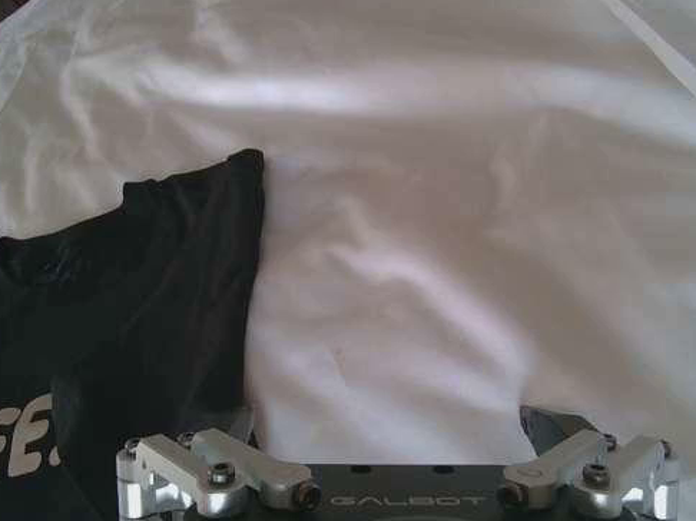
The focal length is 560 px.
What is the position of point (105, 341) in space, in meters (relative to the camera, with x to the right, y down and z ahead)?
(-0.167, 0.056, 0.386)

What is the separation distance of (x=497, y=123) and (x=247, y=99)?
256 millimetres

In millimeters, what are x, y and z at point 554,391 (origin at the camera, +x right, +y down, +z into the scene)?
(79, 50, 210)

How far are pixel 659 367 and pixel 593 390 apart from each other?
0.024 meters

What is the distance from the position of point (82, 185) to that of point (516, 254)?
46.6cm

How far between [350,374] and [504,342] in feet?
0.248

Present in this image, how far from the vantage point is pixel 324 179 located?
0.387 metres

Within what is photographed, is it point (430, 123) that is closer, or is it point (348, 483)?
point (348, 483)

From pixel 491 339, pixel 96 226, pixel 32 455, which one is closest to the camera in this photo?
pixel 491 339

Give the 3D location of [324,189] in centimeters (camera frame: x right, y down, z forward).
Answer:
(-1.6, -4.7, 37.9)

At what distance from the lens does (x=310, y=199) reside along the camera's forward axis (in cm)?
38.0

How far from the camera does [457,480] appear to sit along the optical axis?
128mm

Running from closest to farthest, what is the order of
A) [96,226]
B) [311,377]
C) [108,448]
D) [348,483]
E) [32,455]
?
[348,483]
[311,377]
[108,448]
[32,455]
[96,226]

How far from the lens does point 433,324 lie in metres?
0.256

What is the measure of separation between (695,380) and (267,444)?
0.187 m

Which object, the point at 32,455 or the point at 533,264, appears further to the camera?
the point at 32,455

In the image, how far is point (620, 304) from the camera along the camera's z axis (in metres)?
0.217

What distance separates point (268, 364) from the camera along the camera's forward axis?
11.70 inches

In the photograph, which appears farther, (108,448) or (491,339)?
(108,448)

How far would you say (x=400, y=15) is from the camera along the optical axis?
44.9 centimetres

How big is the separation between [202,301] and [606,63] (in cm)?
27.2

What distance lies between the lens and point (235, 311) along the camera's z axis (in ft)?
1.078

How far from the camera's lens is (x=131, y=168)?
1.766ft
